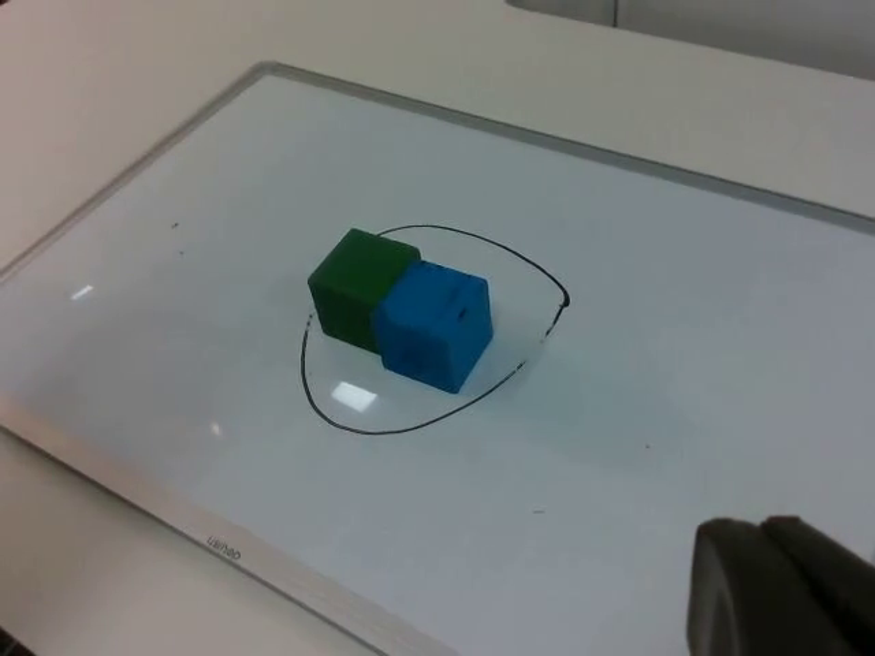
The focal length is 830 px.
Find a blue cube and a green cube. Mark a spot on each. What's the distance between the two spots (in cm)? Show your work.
Blue cube: pixel (432, 321), depth ≈ 45.0 cm
Green cube: pixel (353, 279), depth ≈ 47.6 cm
Difference across the image ≈ 5.2 cm
Depth difference = 47.6 − 45.0 = 2.6 cm
Straight-line distance = √(difference across the image² + depth difference²) = √(5.2² + 2.6²) = 5.8 cm
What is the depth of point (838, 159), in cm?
59.3
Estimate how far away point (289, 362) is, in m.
0.512
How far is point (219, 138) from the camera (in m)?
0.681
